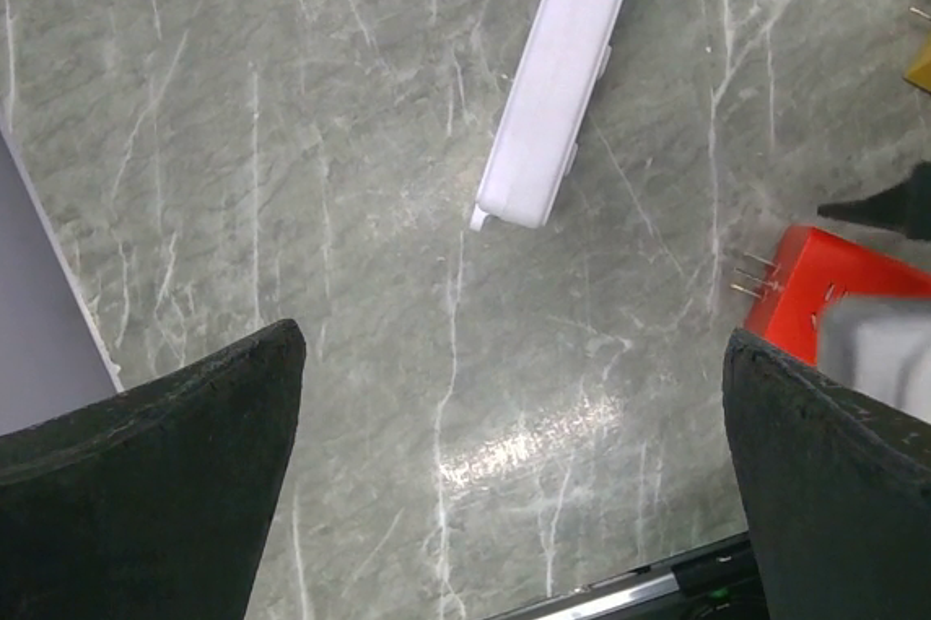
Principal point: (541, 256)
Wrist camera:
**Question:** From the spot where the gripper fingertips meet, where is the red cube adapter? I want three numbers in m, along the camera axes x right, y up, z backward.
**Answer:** (0.124, 0.012, -0.148)

